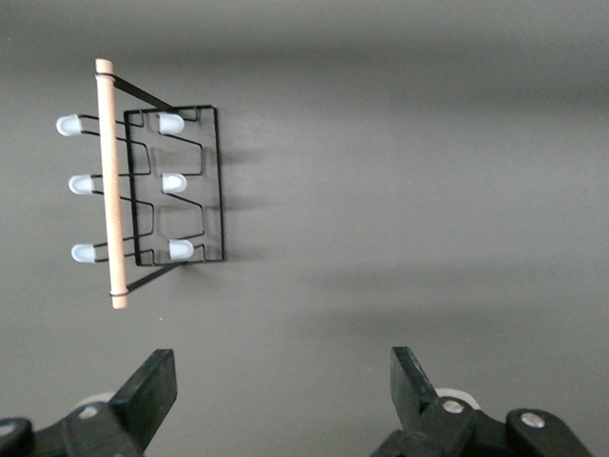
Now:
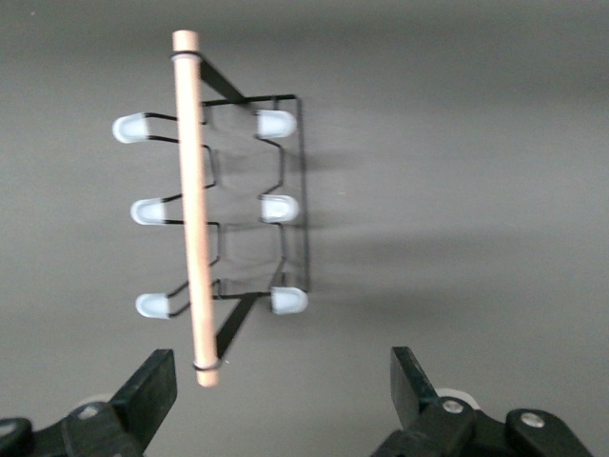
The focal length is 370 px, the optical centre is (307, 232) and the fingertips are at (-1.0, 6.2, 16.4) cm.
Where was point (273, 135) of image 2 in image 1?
[170, 132]
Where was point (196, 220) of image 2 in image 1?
[110, 188]
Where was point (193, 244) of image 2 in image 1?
[108, 204]
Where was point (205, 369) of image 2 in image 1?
[116, 295]
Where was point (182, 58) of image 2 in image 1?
[101, 78]
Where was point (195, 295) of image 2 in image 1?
[110, 241]
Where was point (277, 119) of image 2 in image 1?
[173, 120]
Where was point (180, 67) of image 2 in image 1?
[99, 83]
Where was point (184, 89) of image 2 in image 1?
[102, 99]
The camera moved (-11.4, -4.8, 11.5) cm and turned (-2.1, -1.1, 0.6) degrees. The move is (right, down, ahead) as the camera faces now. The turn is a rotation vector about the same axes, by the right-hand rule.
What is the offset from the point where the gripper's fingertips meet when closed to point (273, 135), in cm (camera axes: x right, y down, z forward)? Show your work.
Same point in image 1: (170, 132)
Lens distortion: small
Corrected for the turn = (170, 132) rotated by (2.1, 1.1, -0.6) degrees = (176, 119)
Shift in x = 176 − 273 = -97 px
Pixels from centre = 176 − 307 = -131 px
Depth = (focal length × move right − pixels from centre × move ahead) / shift = (370 × (-11.4) − (-131) × 11.5) / (-97) = (-4218 − (-1506.5)) / (-97) = -2711.5 / (-97) = 28.0 cm
Right of the camera = (x − centre x) × depth / focal length = (273 − 307) × 28.0 / 370 = -2.6 cm
Down from the camera = (y − centre y) × depth / focal length = (135 − 232) × 28.0 / 370 = -7.3 cm
Offset = (right, down, depth) − fingertips = (-2.6, -7.3, 28.0) − (-1.0, 6.2, 16.4) = (-1.6, -13.5, 11.6) cm
Between the fingers? no
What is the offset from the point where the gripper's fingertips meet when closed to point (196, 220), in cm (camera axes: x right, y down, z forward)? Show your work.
Same point in image 1: (110, 188)
Lens distortion: small
Corrected for the turn = (110, 188) rotated by (2.1, 1.1, -0.6) degrees = (118, 177)
Shift in x = 118 − 196 = -78 px
Pixels from centre = 118 − 307 = -189 px
Depth = (focal length × move right − pixels from centre × move ahead) / shift = (370 × (-11.4) − (-189) × 11.5) / (-78) = (-4218 − (-2173.5)) / (-78) = -2044.5 / (-78) = 26.2 cm
Right of the camera = (x − centre x) × depth / focal length = (196 − 307) × 26.2 / 370 = -7.9 cm
Down from the camera = (y − centre y) × depth / focal length = (220 − 232) × 26.2 / 370 = -0.8 cm
Offset = (right, down, depth) − fingertips = (-7.9, -0.8, 26.2) − (-1.0, 6.2, 16.4) = (-6.9, -7.0, 9.8) cm
Between the fingers? no
